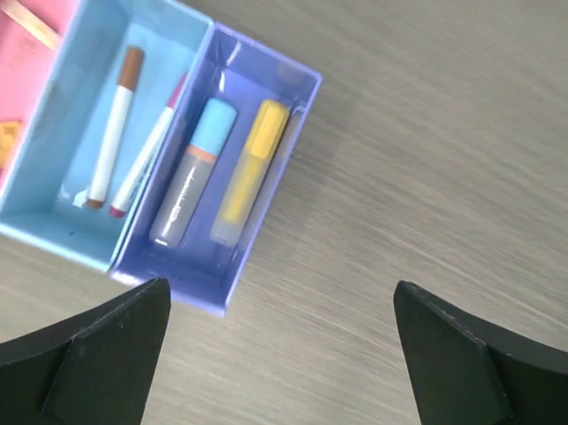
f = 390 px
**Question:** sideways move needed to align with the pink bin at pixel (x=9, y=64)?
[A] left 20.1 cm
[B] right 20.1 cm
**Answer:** A

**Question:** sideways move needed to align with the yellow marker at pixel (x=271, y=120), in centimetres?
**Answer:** left 1.0 cm

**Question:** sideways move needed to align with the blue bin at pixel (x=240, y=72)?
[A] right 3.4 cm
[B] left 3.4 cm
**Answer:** B

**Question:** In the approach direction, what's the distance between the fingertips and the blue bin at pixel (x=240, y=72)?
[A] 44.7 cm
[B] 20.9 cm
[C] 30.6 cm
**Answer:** B

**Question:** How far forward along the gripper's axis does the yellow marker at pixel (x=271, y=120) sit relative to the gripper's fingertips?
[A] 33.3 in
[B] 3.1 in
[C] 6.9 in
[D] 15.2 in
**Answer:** C

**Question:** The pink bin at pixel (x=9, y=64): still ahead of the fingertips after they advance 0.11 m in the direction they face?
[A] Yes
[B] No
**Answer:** A

